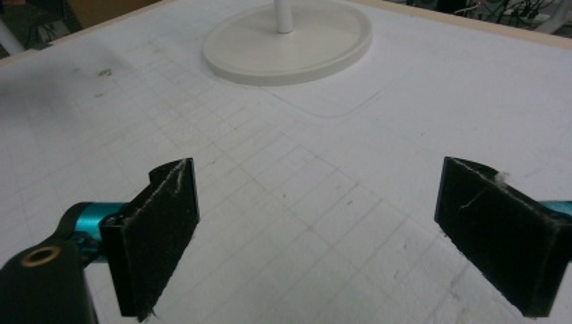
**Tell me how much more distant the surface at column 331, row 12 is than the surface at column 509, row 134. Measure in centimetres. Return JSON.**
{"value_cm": 16.7}

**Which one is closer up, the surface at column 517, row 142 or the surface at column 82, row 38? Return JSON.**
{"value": "surface at column 517, row 142"}

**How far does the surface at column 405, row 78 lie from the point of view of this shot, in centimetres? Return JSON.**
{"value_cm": 28.1}

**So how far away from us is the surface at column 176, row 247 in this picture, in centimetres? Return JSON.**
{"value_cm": 8.1}

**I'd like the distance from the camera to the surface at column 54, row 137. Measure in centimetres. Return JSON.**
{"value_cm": 28.7}

